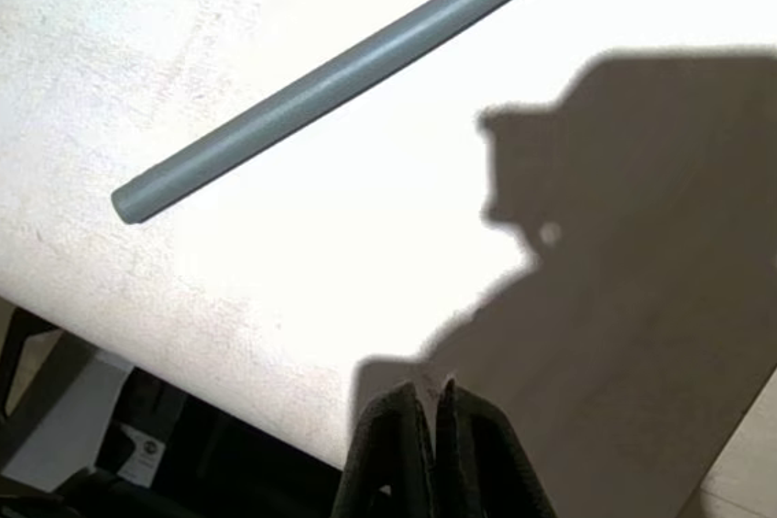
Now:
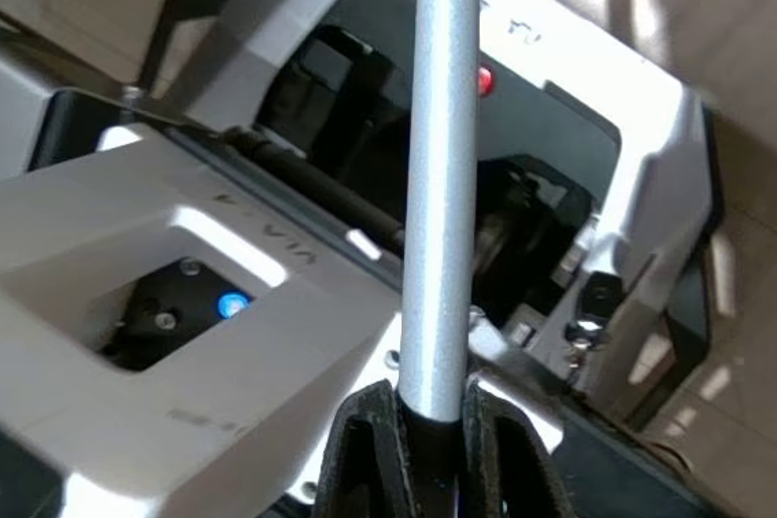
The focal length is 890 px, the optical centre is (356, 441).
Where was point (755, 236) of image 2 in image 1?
hidden
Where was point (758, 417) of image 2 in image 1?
out of view
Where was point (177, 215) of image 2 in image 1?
out of view
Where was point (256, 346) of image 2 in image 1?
out of view
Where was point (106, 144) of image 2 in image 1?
out of view
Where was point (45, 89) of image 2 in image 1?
out of view
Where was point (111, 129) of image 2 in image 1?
out of view
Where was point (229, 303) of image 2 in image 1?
out of view
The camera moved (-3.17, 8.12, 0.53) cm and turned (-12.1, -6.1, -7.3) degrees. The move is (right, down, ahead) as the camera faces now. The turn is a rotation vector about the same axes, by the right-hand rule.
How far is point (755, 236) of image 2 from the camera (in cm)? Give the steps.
Same point in image 1: hidden, so can't triangulate
Depth ≈ 95.7 cm
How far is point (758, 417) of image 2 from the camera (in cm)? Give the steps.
Same point in image 1: out of view, so can't triangulate
Depth ≈ 103.9 cm
